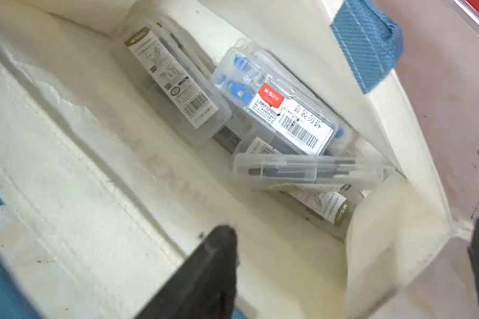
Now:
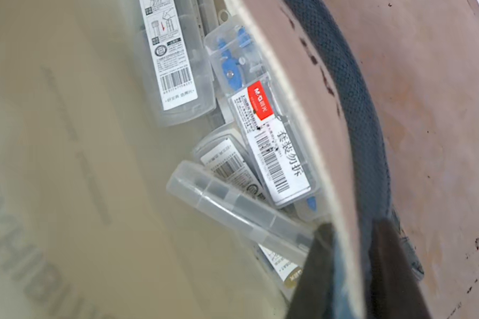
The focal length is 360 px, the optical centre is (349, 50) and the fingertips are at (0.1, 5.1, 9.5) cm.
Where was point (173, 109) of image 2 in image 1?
[202, 126]
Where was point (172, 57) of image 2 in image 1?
[186, 91]
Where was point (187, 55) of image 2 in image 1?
[198, 85]
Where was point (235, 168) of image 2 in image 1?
[270, 146]
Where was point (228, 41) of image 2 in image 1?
[228, 73]
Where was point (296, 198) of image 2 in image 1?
[326, 143]
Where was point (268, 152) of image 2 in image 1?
[292, 126]
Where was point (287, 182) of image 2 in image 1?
[315, 137]
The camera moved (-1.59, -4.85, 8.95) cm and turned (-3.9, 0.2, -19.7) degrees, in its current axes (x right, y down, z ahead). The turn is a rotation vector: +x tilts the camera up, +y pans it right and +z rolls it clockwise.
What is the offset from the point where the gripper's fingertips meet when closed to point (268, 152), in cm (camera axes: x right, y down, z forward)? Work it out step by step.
In image 1: (292, 126)
Lens distortion: small
Corrected for the turn = (292, 126) rotated by (3.9, -0.2, 19.7) degrees = (273, 78)
Disparity in y = 78 − 152 = -74 px
Pixels from centre = 78 − 50 = 28 px
Depth = (focal length × move down − pixels from centre × move ahead) ÷ disparity = (360 × (-4.85) − 28 × 8.95) ÷ (-74) = (-1746 − 250.6) ÷ (-74) = -1996.6 ÷ (-74) = 27.0 cm
Right of the camera ≈ -6.1 cm
Down from the camera ≈ 7.1 cm
Offset = (right, down, depth) − fingertips = (-6.1, 7.1, 27.0) − (0.1, 5.1, 9.5) = (-6.2, 2.0, 17.5) cm
Between the fingers? no
